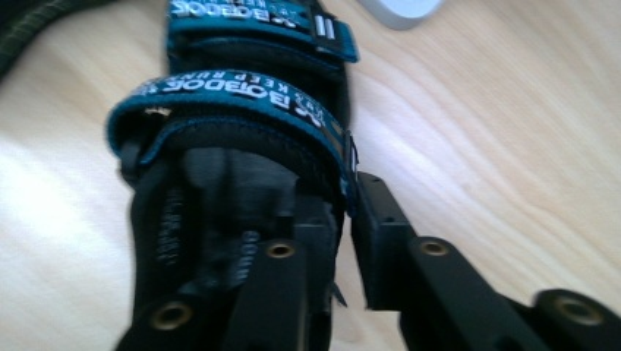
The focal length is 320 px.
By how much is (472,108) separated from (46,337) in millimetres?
242

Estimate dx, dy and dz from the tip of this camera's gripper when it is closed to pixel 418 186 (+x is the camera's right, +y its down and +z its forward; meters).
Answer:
(0.051, 0.000, 0.064)

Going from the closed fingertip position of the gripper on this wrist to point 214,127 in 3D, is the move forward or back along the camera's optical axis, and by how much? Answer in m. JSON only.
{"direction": "back", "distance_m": 0.037}

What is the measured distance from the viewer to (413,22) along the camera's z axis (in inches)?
7.01

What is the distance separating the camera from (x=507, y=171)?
0.189m

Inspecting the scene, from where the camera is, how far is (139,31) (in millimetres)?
156

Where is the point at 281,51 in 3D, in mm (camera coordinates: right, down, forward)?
(-8, -37, 96)

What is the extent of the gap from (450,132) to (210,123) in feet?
0.497

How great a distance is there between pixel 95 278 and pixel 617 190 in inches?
11.85

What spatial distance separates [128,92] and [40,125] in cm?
4.0

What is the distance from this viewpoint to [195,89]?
0.074 metres

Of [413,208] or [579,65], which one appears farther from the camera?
[579,65]

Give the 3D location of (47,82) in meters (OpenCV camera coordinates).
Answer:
(-0.121, -0.043, 0.146)

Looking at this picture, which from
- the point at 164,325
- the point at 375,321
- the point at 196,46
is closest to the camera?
the point at 164,325

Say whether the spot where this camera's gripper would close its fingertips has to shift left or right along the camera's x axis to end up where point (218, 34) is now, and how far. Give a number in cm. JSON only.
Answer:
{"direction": "left", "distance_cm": 3.5}

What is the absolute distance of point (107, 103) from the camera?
5.92 inches

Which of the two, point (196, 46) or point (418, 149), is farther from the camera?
point (418, 149)

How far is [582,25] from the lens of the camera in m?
0.210

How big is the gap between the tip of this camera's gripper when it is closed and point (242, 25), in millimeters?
61

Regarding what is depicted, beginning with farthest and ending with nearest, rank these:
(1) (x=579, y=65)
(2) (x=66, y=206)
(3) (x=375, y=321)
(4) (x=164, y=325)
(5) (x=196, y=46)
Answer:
1. (1) (x=579, y=65)
2. (3) (x=375, y=321)
3. (2) (x=66, y=206)
4. (5) (x=196, y=46)
5. (4) (x=164, y=325)

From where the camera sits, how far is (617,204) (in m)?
0.201

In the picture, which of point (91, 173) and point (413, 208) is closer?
point (91, 173)

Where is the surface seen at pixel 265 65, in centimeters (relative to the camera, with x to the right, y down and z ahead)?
(-1.3, -3.4, 9.7)

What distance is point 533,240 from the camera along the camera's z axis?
0.187m

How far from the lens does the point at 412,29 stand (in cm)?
18.6
